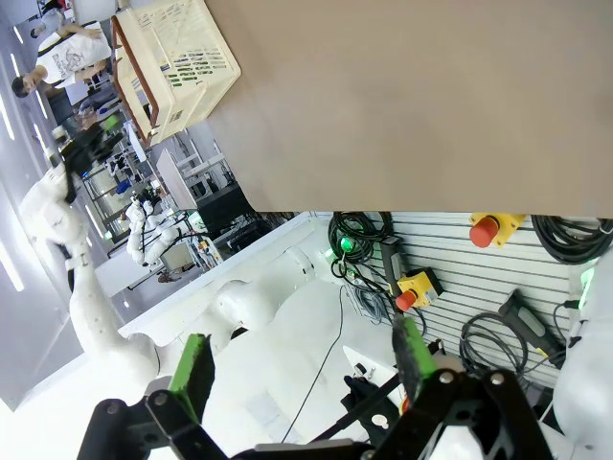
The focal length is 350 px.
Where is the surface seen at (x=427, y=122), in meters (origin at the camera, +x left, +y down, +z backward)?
(-0.153, -0.143, -0.397)

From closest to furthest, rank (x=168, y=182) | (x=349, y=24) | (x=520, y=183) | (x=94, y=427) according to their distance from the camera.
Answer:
(x=94, y=427), (x=520, y=183), (x=349, y=24), (x=168, y=182)

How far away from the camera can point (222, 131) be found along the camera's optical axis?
95.9 centimetres

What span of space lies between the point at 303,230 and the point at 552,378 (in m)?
1.755

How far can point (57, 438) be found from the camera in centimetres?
156.4

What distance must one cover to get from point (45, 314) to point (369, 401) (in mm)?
3659

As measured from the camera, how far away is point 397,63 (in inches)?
14.88

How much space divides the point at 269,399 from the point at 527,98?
221.9 cm

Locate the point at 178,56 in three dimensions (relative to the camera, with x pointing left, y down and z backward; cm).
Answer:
(25.8, -37.1, -60.9)

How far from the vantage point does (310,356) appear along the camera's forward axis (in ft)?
7.268

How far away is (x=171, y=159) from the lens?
9.619 feet

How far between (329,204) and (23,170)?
599.9cm

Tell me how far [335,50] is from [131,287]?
6.262 meters

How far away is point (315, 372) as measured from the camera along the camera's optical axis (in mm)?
2233

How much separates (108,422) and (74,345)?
3985 millimetres

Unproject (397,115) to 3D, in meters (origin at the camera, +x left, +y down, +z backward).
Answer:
(-0.123, -0.162, -0.431)

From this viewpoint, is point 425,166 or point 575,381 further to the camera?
point 425,166

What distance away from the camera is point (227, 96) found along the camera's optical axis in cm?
80.4

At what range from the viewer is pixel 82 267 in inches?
30.36

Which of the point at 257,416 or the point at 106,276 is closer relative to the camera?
the point at 257,416

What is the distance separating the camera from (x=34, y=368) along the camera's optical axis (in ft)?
7.038

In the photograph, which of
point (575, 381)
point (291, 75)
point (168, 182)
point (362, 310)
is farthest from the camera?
point (168, 182)

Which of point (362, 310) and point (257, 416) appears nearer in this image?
point (362, 310)
